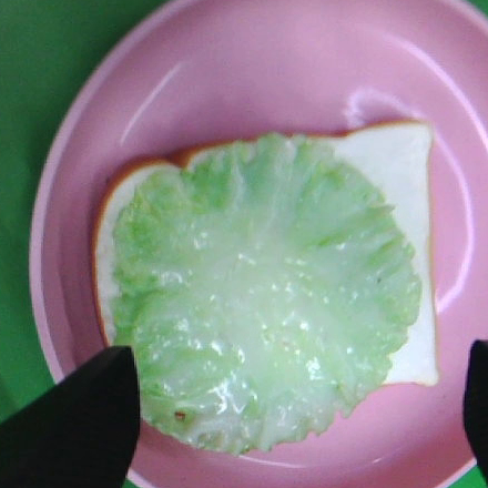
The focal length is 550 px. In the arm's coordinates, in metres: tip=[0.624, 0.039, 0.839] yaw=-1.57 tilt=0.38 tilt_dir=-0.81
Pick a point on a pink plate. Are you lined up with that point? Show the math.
Pink plate: at (215, 68)
Spot straight below the gripper: (233, 300)
Offset right in the picture ≈ -0.005 m
Offset up in the picture ≈ 0.084 m
Picture right, in the arm's axes = (cos(yaw), sin(yaw)) = (cos(-1.57), sin(-1.57)) = (0.001, -1.000)
Picture up, in the arm's axes = (-sin(yaw), cos(yaw)) = (1.000, 0.001)
Move = offset right · picture right + offset up · picture up = -0.005 · (0.001, -1.000) + 0.084 · (1.000, 0.001) = (0.084, 0.005) m
New position = tip + move = (0.624, 0.039) + (0.084, 0.005) = (0.708, 0.044) m
Length of the move = √(0.084² + 0.005²) = 0.084 m
Lined up (within 0.02 m)? 0.084 ≥ 0.02, so no
